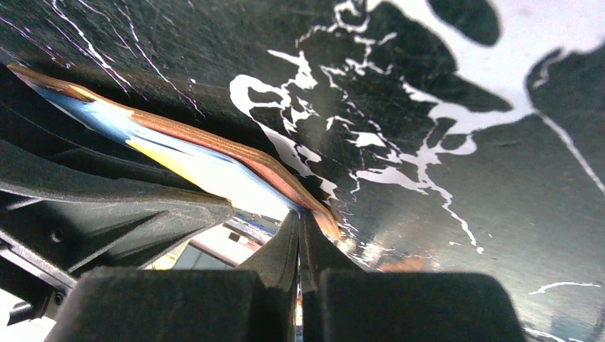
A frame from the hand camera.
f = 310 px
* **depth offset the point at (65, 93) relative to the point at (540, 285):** 0.9 inches
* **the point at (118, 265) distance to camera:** 6.4 inches
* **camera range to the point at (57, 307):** 5.6 inches
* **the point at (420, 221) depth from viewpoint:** 3.9 inches
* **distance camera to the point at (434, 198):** 3.0 inches
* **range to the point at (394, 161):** 2.7 inches
